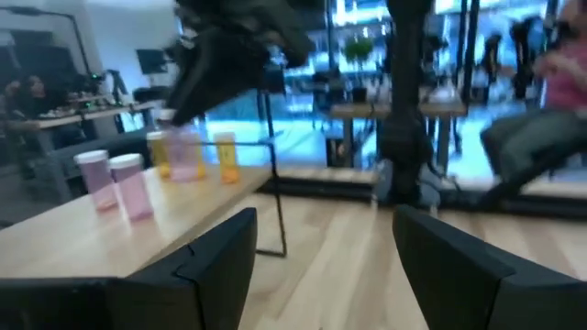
The pink bottle at (125, 164) to the cap at (94, 156), how far?
=> 58 millimeters
Compute the real length of the pink bottle at (125, 164).
=> 64 millimeters
i need the depth for the pink bottle at (125, 164)
=> 271 millimeters
